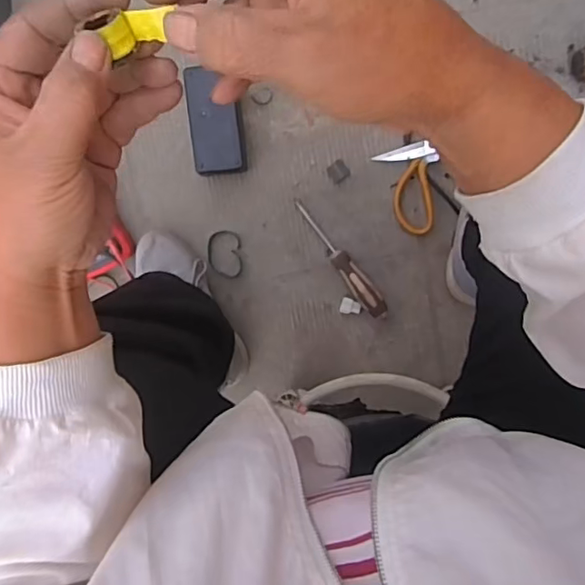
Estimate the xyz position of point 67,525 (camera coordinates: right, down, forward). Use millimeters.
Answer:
(-112, 116, 268)

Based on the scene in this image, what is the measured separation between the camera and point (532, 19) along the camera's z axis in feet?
2.451

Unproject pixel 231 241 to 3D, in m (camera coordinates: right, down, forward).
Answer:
(-0.090, -0.075, 0.792)

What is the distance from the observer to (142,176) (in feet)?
2.643

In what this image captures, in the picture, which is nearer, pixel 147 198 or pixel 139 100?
pixel 139 100

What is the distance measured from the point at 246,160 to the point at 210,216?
97 millimetres

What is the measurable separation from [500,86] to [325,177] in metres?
0.582

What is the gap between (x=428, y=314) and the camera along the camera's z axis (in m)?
0.793

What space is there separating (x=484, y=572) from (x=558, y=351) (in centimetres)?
13.2

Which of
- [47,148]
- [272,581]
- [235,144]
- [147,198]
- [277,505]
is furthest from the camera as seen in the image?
[147,198]

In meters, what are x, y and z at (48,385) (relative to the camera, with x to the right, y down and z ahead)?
(-0.120, 0.046, 0.266)

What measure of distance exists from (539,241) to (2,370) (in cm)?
25.5

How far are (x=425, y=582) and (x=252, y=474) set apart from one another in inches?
4.28

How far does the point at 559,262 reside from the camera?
232 mm

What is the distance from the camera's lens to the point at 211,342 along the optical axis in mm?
720

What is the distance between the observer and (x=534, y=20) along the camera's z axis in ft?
2.450

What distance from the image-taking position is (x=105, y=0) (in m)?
0.227

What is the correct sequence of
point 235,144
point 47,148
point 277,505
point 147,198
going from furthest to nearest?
point 147,198
point 235,144
point 277,505
point 47,148

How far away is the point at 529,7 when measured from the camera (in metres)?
0.746

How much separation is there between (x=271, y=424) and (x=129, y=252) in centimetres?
49.4

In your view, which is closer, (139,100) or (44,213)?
(44,213)

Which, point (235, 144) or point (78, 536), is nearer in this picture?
point (78, 536)

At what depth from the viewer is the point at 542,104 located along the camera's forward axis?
20.9 cm
